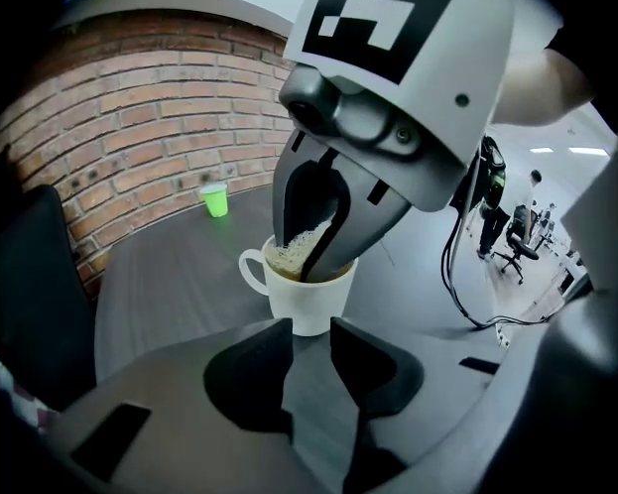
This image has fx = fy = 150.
(1) Find the depth of point x=294, y=355. Round it. Tell me briefly.
Solution: From the lens, point x=294, y=355 is about 6 inches away.
(2) Estimate the extra distance from the camera to point x=390, y=258 compared with the spot @ x=293, y=253. Round it. Use a full sentence.
Solution: The additional distance from the camera to point x=390, y=258, beyond the spot @ x=293, y=253, is 5 inches.
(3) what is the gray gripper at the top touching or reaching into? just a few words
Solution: a white mug
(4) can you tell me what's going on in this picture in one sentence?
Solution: a gray robot gripper reaches down into a white mug on a dark table, with a small green cup near a brick wall and a person standing in the room behind.
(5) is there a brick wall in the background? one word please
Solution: yes
(6) How far into the scene is the cup @ x=307, y=302, counting from the camera? Round it. Tell me briefly.
Solution: The cup @ x=307, y=302 appears at a camera distance of 5 inches.
